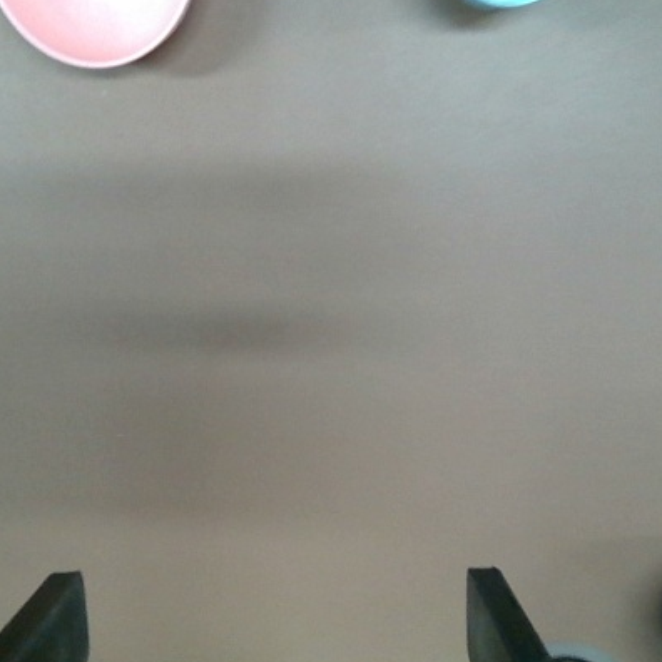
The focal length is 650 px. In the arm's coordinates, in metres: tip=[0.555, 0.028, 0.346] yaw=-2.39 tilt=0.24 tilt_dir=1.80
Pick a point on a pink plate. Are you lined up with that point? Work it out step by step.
Pink plate: pixel (96, 0)
Where the gripper would land: (358, 274)
Error right in the picture ≈ -0.182 m
Error up in the picture ≈ 0.193 m
Picture right, in the arm's axes = (cos(yaw), sin(yaw)) = (cos(-2.39), sin(-2.39)) = (-0.731, -0.683)
Picture up, in the arm's axes = (-sin(yaw), cos(yaw)) = (0.683, -0.731)
Move = error right × picture right + error up × picture up = -0.182 × (-0.731, -0.683) + 0.193 × (0.683, -0.731) = (0.265, -0.017) m
Target = tip + move = (0.555, 0.028) + (0.265, -0.017) = (0.820, 0.011) m
Distance to move = √(0.265² + (-0.017)²) = 0.266 m
Lined up (within 0.02 m)? 0.266 ≥ 0.02, so no
